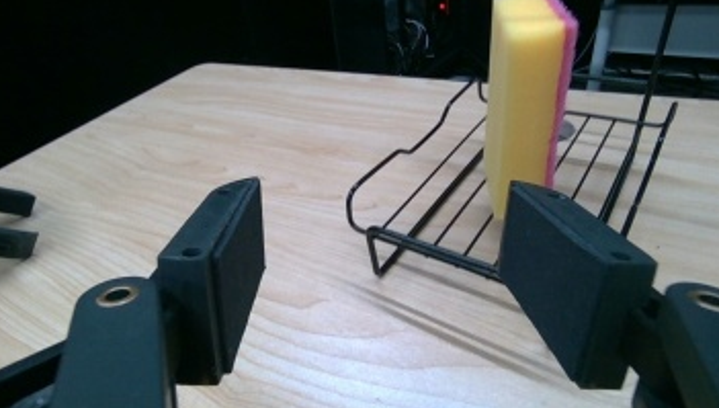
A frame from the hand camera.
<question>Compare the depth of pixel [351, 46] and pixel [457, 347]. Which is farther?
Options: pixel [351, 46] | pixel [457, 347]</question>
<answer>pixel [351, 46]</answer>
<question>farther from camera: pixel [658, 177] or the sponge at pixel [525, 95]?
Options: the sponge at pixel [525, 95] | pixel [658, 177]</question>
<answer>pixel [658, 177]</answer>
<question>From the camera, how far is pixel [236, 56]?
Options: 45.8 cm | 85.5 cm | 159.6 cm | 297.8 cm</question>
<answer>159.6 cm</answer>
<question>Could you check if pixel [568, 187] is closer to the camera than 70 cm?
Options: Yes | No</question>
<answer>Yes</answer>
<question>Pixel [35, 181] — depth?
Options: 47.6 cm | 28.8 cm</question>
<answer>47.6 cm</answer>
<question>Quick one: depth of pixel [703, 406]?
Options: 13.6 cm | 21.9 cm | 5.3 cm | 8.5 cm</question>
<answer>5.3 cm</answer>
